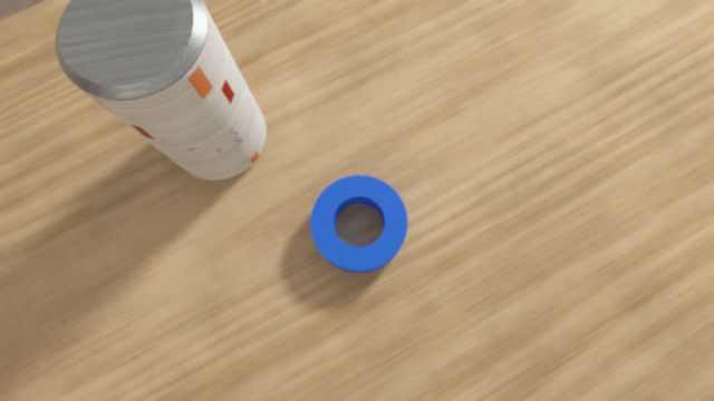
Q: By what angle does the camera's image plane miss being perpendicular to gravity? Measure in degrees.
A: 14°.
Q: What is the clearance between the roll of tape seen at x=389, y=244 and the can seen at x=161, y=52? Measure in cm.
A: 5 cm.
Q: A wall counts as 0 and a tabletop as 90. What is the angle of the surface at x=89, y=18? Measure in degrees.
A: 90°.
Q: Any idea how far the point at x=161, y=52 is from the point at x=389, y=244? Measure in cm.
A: 16 cm.
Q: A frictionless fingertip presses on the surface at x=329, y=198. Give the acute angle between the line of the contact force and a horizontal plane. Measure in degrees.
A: 90°.
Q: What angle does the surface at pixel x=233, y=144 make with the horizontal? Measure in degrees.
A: 90°.
